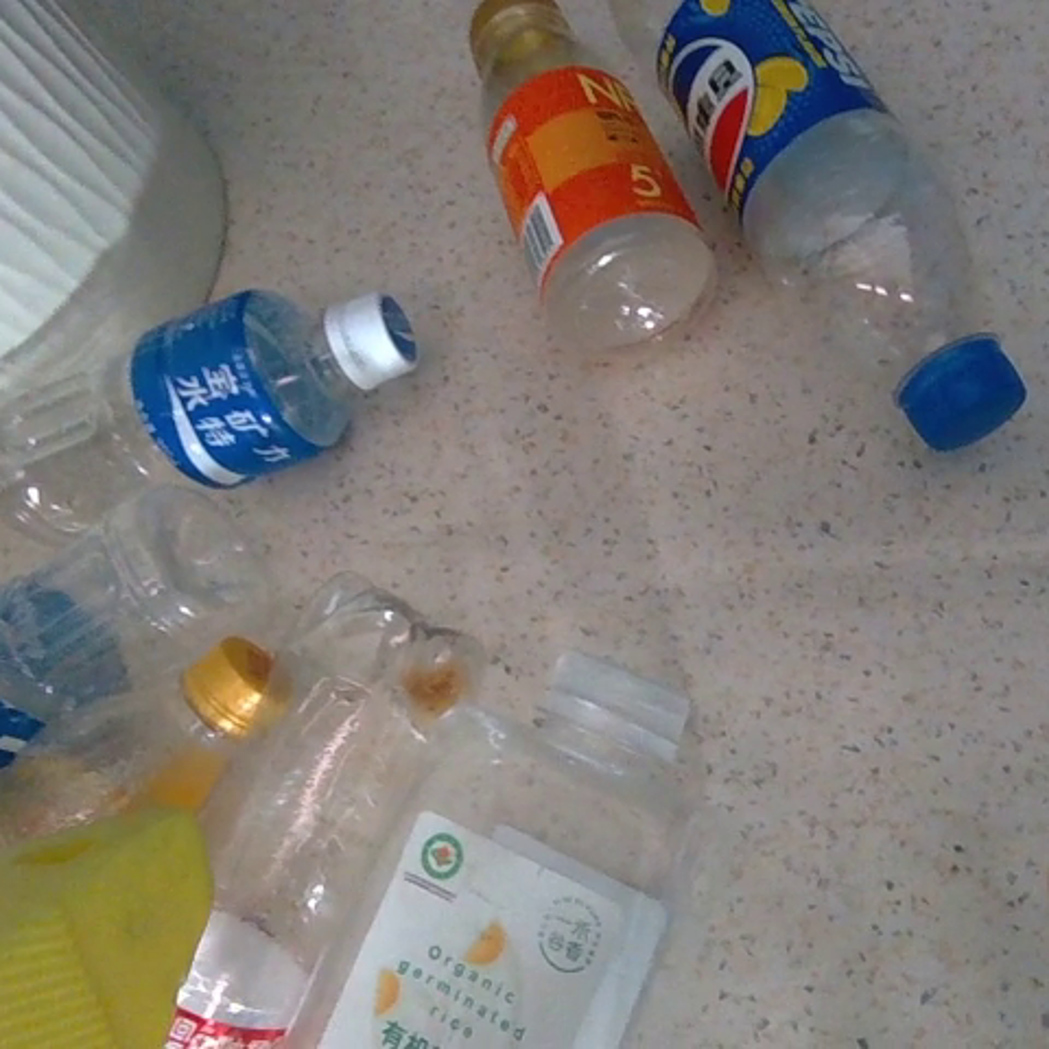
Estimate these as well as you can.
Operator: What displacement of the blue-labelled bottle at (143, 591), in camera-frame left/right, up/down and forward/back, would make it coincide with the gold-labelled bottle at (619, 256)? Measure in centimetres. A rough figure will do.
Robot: right: 15, then up: 10, then back: 1
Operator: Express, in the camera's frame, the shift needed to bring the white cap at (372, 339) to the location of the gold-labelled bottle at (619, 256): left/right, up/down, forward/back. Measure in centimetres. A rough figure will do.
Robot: right: 8, then up: 2, then back: 3
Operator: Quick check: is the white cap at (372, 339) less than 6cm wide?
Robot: yep
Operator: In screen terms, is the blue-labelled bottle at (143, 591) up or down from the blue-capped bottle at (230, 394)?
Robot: down
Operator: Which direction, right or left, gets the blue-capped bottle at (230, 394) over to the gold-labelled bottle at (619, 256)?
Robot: right
